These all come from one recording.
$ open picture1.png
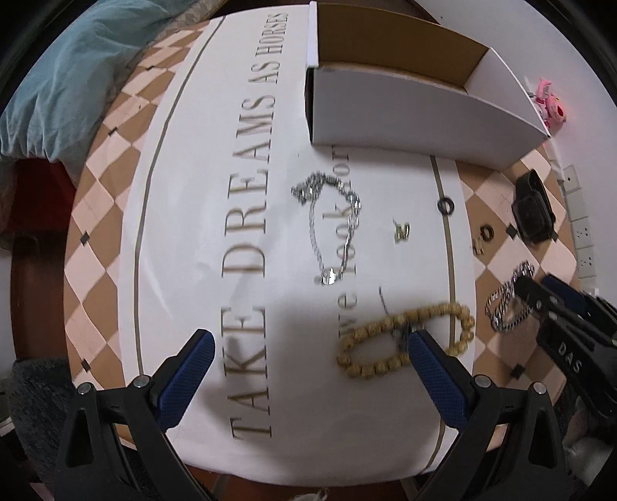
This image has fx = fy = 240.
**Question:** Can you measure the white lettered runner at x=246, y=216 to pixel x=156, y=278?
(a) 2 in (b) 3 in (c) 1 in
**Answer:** (b) 3 in

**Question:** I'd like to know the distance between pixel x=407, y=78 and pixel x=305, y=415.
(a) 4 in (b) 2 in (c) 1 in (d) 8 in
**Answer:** (d) 8 in

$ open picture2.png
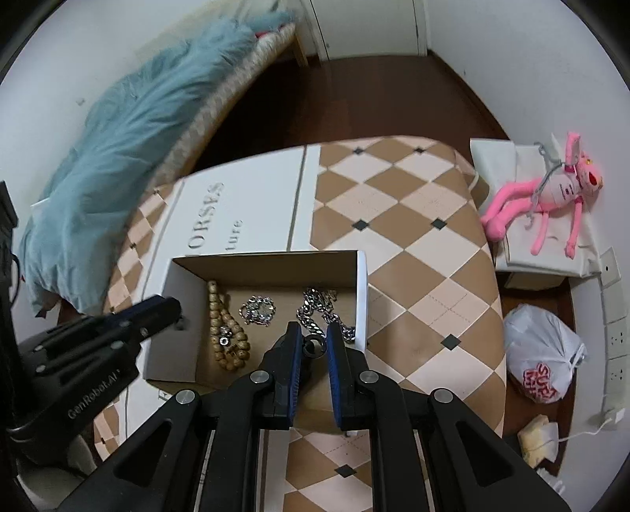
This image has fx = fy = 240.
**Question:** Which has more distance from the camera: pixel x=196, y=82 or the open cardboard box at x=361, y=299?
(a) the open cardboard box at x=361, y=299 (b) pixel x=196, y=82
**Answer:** (b) pixel x=196, y=82

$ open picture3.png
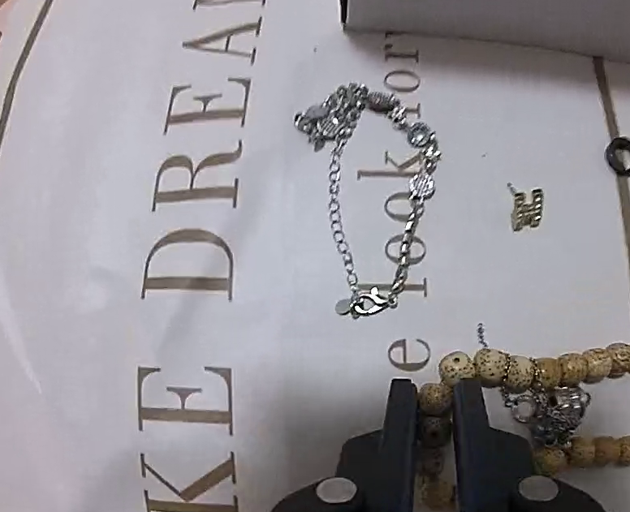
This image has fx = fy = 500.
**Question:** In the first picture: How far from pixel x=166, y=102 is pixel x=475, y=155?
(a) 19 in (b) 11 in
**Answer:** (b) 11 in

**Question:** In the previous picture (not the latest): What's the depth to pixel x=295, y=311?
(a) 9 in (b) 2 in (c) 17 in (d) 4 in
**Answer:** (a) 9 in

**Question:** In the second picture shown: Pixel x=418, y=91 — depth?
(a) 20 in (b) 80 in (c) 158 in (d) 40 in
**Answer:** (d) 40 in

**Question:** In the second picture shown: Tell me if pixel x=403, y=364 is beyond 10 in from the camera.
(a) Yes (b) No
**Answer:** (b) No

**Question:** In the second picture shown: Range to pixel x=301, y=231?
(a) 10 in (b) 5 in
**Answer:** (a) 10 in

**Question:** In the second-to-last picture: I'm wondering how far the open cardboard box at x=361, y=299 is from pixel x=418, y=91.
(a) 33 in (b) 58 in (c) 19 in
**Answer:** (b) 58 in

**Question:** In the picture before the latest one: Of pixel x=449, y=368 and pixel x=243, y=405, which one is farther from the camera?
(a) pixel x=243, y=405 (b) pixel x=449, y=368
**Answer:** (b) pixel x=449, y=368

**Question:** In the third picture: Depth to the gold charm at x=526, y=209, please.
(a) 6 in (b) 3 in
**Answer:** (a) 6 in

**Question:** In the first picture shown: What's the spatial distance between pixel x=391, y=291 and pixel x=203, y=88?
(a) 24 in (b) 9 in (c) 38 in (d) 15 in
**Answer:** (b) 9 in

